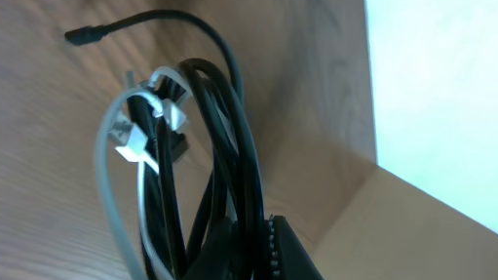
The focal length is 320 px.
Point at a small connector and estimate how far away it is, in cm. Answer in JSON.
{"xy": [88, 34], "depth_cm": 23.1}
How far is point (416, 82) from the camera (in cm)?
54.2
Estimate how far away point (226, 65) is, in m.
0.34
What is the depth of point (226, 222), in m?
0.09
